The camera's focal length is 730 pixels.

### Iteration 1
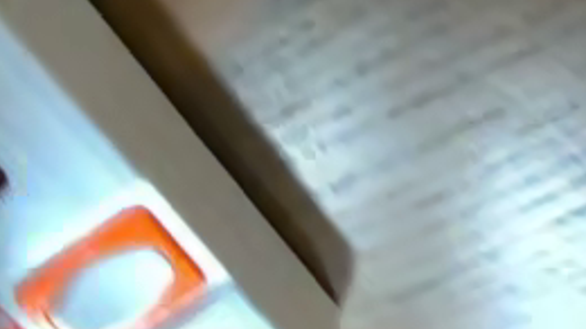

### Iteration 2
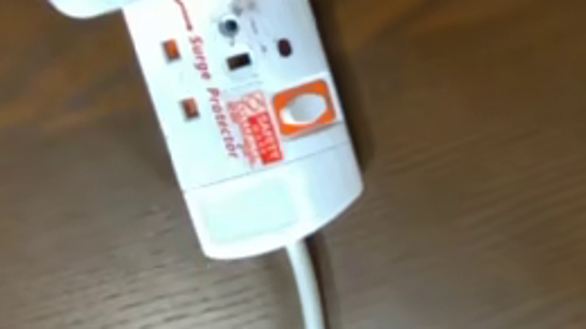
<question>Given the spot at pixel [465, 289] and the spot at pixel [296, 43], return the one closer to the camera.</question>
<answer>The spot at pixel [296, 43]</answer>
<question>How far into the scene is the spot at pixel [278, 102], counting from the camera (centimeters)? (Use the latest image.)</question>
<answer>26.1 cm</answer>
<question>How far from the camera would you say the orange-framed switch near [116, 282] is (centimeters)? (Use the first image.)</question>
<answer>9.8 cm</answer>
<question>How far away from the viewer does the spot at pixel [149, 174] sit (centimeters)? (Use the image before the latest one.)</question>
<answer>9.5 cm</answer>
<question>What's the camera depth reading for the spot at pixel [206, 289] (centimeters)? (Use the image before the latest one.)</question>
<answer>10.1 cm</answer>
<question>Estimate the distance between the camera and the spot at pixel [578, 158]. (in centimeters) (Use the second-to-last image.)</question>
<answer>10.4 cm</answer>
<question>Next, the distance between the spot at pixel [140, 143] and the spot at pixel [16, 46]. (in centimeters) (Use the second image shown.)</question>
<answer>6.2 cm</answer>
